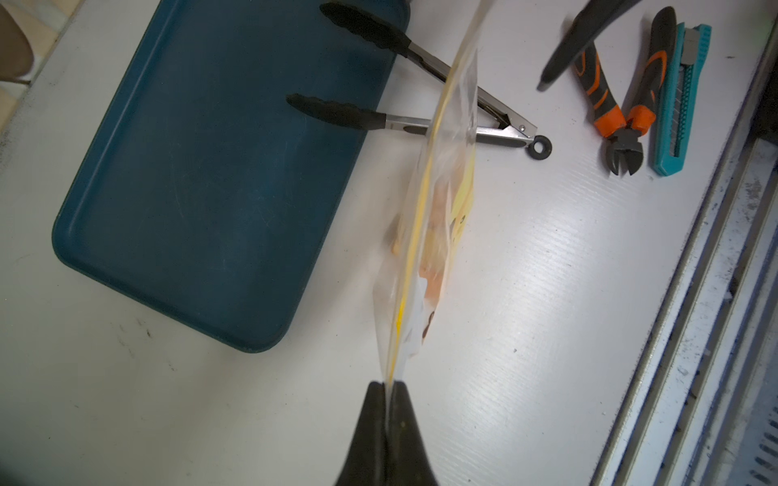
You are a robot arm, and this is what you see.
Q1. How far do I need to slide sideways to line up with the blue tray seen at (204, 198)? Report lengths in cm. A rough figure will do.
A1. Estimate: 19cm left.

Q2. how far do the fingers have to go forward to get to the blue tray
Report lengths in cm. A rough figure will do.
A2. The blue tray is 21cm ahead.

